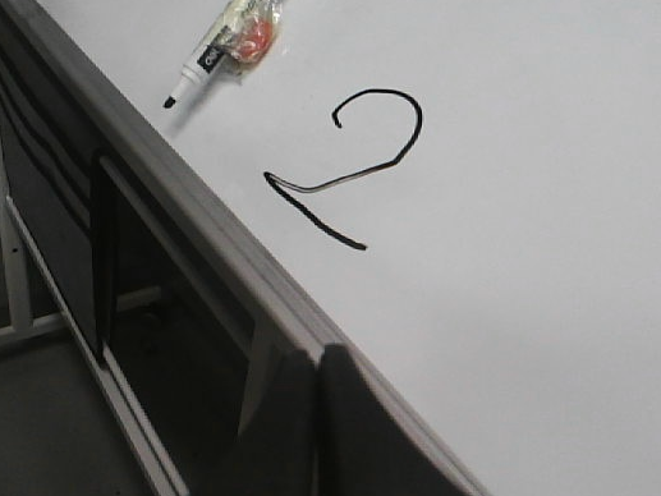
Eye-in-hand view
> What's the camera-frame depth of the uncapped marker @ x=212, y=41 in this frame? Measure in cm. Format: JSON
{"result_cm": 35.4}
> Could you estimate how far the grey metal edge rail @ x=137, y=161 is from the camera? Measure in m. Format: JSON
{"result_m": 0.390}
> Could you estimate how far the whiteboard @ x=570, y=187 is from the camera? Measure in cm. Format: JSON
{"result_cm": 25.0}
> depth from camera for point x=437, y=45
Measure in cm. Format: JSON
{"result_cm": 30.9}
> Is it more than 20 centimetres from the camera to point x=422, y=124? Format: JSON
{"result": true}
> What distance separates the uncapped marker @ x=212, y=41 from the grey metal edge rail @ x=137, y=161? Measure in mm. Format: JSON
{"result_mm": 91}
